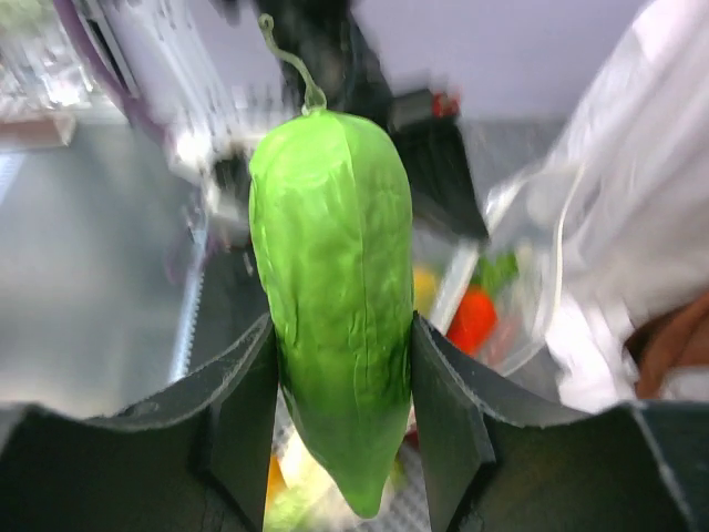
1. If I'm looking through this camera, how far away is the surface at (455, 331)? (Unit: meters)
0.373 meters
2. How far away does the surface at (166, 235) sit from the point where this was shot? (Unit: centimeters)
65.7 centimeters
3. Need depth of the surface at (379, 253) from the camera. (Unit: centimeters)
10.9 centimeters
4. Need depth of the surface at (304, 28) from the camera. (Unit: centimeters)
24.8 centimeters
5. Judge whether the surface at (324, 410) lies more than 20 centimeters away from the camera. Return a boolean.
false
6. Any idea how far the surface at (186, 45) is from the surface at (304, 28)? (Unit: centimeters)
29.3 centimeters
